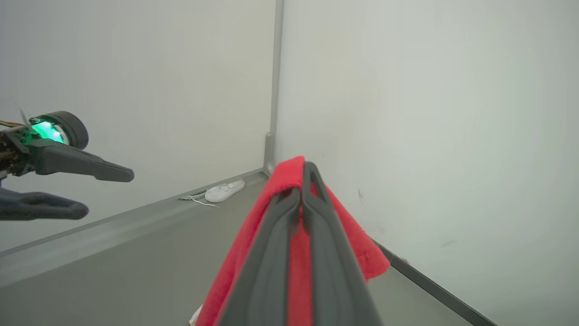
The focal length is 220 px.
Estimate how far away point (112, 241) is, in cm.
68.8
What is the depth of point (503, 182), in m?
0.443
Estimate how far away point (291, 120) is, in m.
0.870
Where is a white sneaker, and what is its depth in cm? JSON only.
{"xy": [220, 193], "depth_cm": 89.9}
